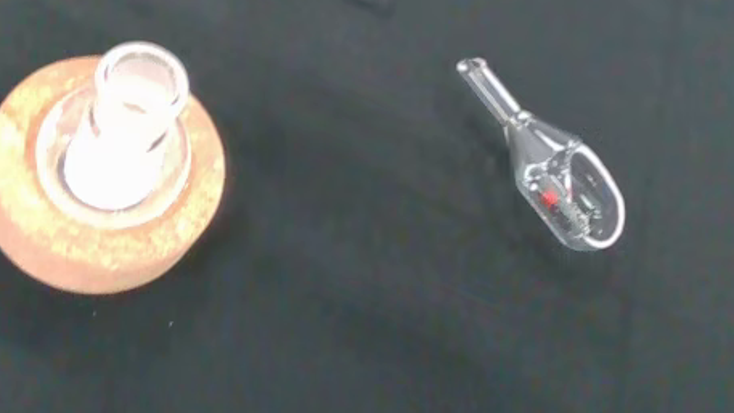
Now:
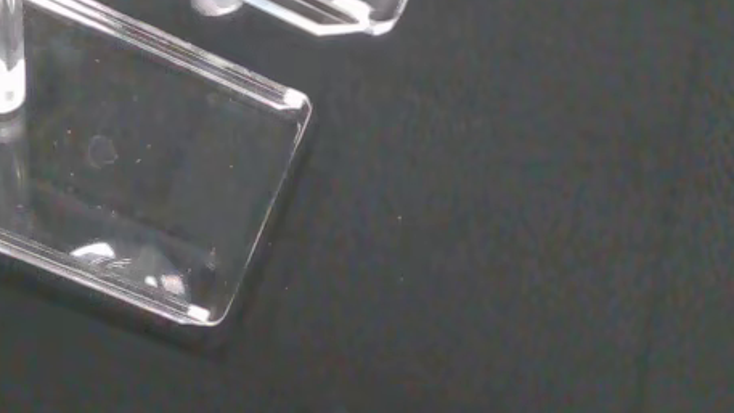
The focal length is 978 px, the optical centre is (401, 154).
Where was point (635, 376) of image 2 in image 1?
[664, 73]
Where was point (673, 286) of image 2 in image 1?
[688, 22]
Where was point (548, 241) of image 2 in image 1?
out of view
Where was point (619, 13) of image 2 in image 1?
out of view
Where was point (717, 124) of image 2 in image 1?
out of view
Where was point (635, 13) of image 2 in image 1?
out of view
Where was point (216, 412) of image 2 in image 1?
[392, 45]
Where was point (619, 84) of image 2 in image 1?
out of view
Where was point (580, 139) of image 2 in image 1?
out of view
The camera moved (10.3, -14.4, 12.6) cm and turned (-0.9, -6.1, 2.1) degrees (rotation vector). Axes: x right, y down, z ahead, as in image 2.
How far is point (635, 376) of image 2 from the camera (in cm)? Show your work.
In image 1: (664, 73)
Lens distortion: small
With the camera's turn undone = (664, 73) rotated by (0.9, 6.1, -2.1) degrees = (776, 42)
Parallax in y = 42 - 376 = -334 px
Pixels from centre = 42 - 154 = -112 px
Depth = (focal length · move down - pixels from centre · move ahead) / parallax = (978 · (-14.4) - (-112) · 12.6) / (-334) = (-14083.2 - (-1411.2)) / (-334) = -12672 / (-334) = 37.9 cm
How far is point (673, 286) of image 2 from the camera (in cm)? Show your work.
In image 1: (688, 22)
Lens distortion: small
With the camera's turn undone = (688, 22) rotated by (0.9, 6.1, -2.1) degrees = (800, -12)
Parallax in y = -12 - 286 = -298 px
Pixels from centre = -12 - 154 = -166 px
Depth = (focal length · move down - pixels from centre · move ahead) / parallax = (978 · (-14.4) - (-166) · 12.6) / (-298) = (-14083.2 - (-2091.6)) / (-298) = -11991.6 / (-298) = 40.2 cm
